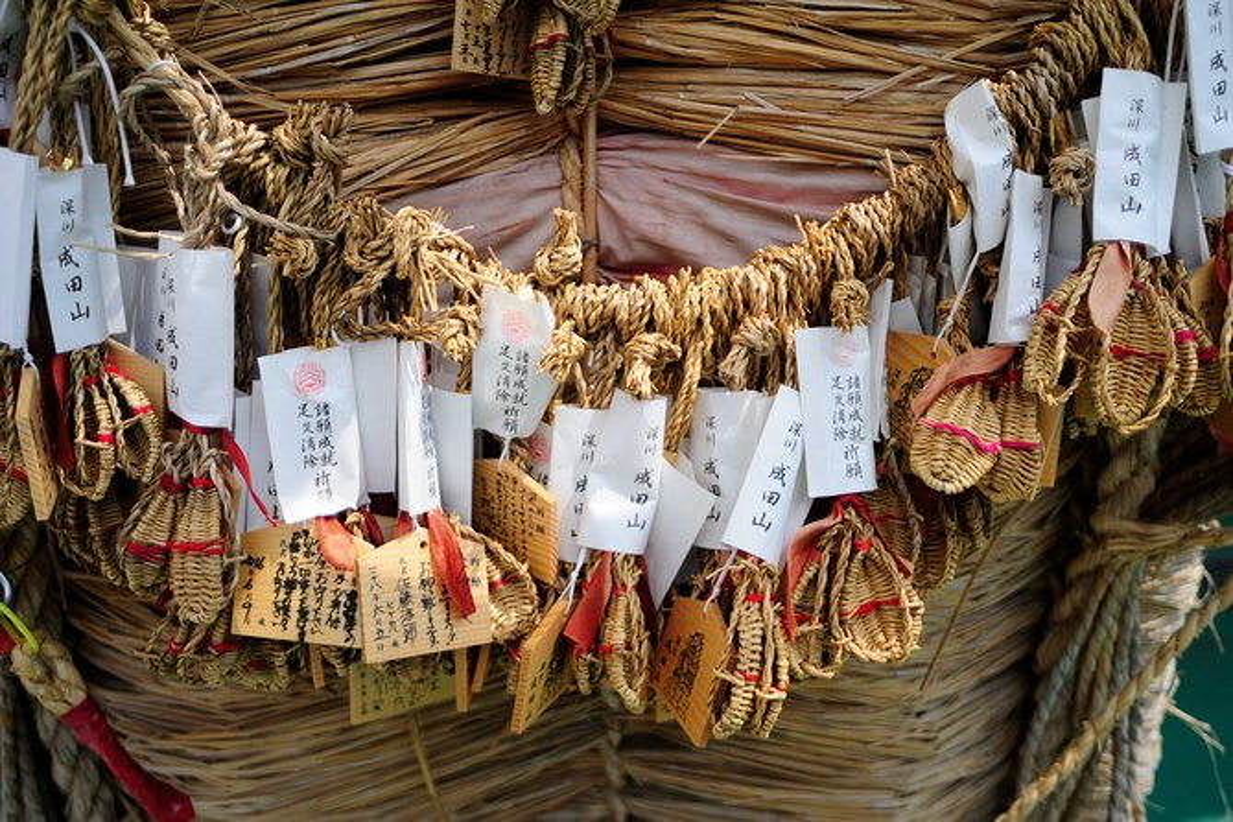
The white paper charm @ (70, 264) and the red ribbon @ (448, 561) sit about 26.6 cm from each other.
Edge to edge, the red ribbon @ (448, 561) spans 1.6 cm.
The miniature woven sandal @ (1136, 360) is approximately 4.8 cm in width.
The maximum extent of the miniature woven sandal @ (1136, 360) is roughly 10.0 cm.
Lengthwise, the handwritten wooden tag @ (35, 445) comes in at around 8.5 cm.
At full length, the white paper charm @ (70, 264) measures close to 9.8 cm.
